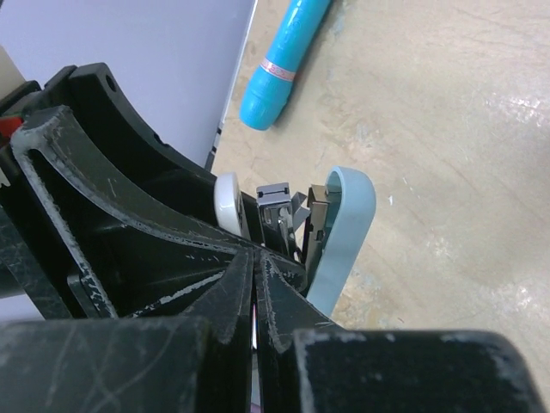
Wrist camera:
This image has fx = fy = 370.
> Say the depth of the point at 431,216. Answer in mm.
276 millimetres.
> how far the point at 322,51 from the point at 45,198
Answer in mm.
320 millimetres.
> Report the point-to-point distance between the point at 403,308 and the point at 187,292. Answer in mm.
206 millimetres.
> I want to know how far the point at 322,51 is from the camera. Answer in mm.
364 millimetres.
